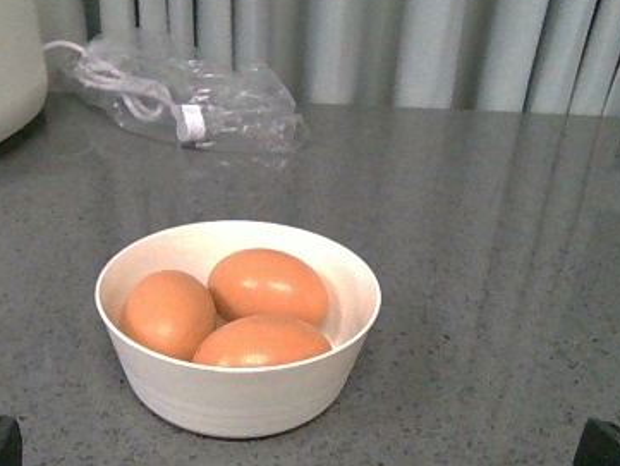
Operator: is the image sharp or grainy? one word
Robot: Grainy
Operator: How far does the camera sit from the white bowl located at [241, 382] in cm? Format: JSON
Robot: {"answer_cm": 23.6}
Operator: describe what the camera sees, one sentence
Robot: A white bowl holding three brown eggs sits on a speckled grey counter, with a white cable in a clear plastic bag and a pale curtain behind it.
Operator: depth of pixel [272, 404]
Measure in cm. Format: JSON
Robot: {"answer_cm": 25.1}
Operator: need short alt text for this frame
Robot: Three brown eggs in a white bowl on a grey countertop.
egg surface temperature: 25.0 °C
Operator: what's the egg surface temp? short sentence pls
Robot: The egg surface temperature is 25.0 °C.
